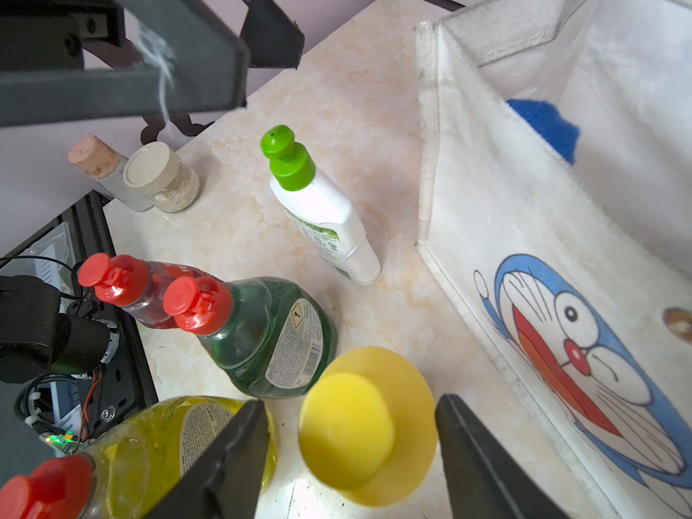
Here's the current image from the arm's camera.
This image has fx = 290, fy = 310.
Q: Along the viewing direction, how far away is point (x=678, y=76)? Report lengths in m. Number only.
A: 0.159
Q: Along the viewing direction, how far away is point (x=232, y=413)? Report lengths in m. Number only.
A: 0.281
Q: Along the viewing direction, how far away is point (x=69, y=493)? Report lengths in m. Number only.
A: 0.147
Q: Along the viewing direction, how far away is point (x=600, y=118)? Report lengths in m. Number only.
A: 0.214
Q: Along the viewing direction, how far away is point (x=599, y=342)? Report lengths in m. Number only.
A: 0.127
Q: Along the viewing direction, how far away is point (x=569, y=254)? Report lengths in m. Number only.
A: 0.118
